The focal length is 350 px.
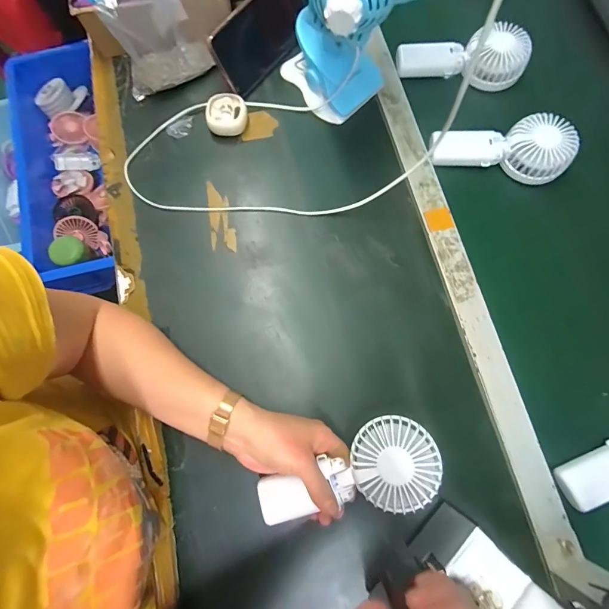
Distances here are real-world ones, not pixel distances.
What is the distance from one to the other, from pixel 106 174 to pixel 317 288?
32.7 centimetres

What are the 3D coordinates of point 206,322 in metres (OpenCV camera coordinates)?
(-0.120, 0.022, 0.430)

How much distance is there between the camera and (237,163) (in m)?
0.478

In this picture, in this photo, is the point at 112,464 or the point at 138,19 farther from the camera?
the point at 138,19

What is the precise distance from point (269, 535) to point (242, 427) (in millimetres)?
140

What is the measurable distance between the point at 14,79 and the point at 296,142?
0.804 m

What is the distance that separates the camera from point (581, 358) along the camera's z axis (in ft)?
2.204

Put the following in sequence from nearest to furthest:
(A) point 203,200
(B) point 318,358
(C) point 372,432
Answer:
(C) point 372,432 < (B) point 318,358 < (A) point 203,200

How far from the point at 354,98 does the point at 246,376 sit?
0.398 meters

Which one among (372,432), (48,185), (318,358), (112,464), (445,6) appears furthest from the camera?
(48,185)

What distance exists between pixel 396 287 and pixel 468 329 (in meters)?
0.100

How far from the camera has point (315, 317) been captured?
0.430 meters

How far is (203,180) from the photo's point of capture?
0.470 m

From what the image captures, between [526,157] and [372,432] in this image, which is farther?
[526,157]

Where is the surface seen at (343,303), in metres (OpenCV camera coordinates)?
(0.048, -0.001, 0.431)

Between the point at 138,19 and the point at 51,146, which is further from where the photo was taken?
the point at 51,146

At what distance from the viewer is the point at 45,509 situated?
0.216 m

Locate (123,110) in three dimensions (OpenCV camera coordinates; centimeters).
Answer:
(-25.9, -27.8, 50.0)

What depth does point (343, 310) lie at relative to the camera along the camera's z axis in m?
0.429

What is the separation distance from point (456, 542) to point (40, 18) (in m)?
1.302

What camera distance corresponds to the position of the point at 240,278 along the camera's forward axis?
1.453 feet

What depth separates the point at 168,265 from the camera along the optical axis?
445 mm

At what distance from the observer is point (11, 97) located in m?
0.834
